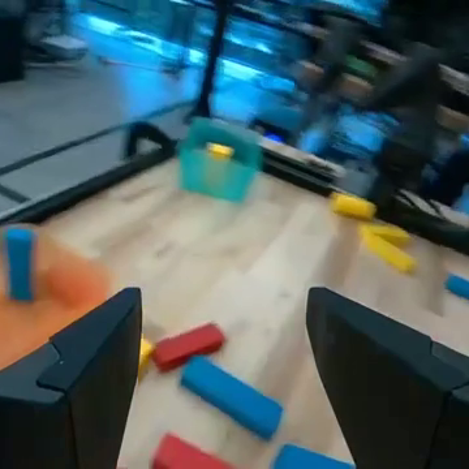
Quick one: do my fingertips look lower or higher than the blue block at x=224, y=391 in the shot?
Higher.
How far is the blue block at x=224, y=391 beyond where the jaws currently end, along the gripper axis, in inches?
About 7.9 inches.
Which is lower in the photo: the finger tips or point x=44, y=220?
The finger tips.
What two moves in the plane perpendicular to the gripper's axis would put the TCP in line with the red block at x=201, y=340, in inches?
Right by 0.2 inches / down by 6.9 inches.
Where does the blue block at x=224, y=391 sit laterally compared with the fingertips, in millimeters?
Right by 25 millimeters.
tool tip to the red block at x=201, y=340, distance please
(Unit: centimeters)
About 30.8 centimeters.
